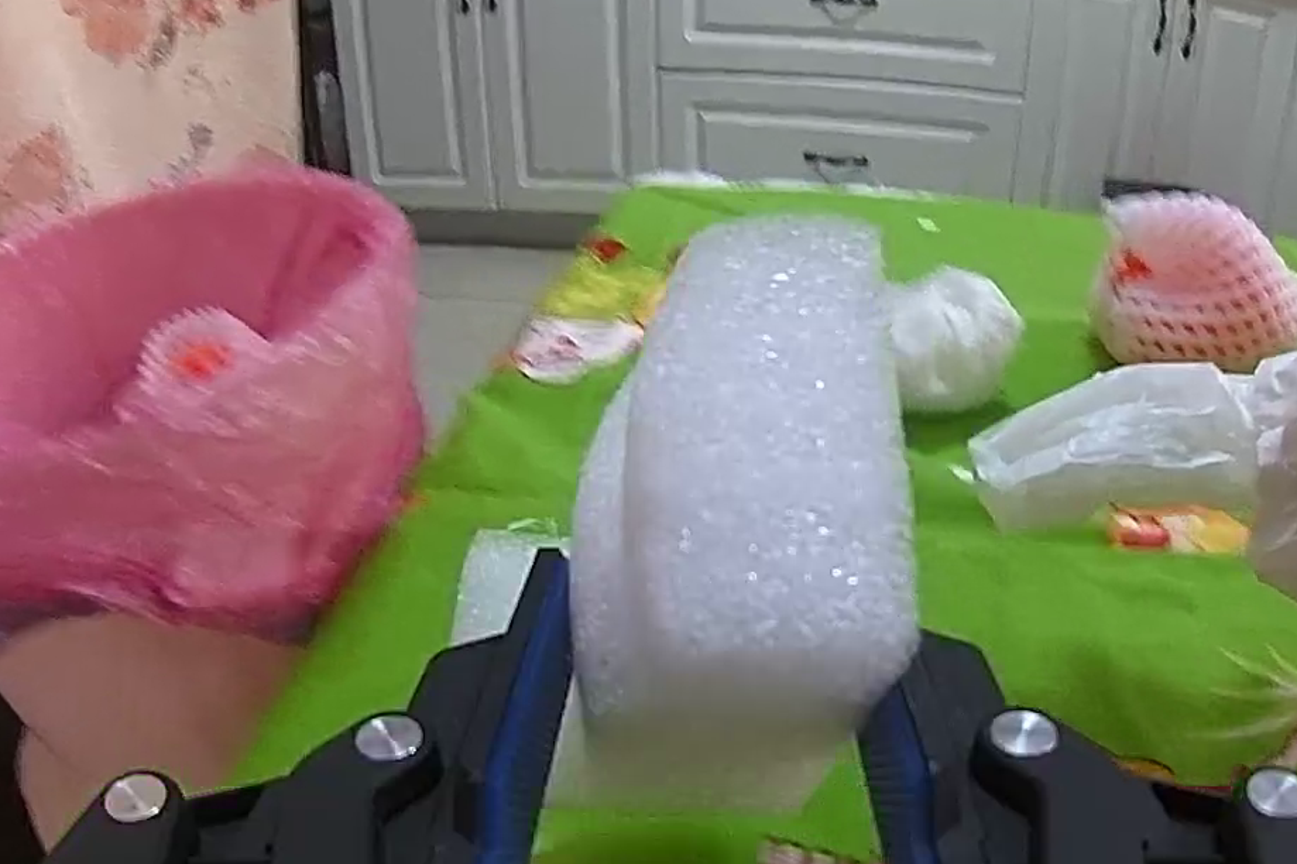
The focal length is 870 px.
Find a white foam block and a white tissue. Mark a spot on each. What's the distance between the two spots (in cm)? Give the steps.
White foam block: at (747, 537), depth ≈ 9.2 cm
White tissue: at (958, 332), depth ≈ 29.7 cm
Offset across the image ≈ 8.9 cm
Depth offset = 29.7 - 9.2 = 20.5 cm
Straight-line distance = sqrt(offset across the image^2 + depth offset^2) = sqrt(8.9^2 + 20.5^2) = 22.3 cm
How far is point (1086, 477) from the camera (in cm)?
16.6
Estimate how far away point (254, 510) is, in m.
0.204
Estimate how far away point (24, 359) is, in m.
0.310
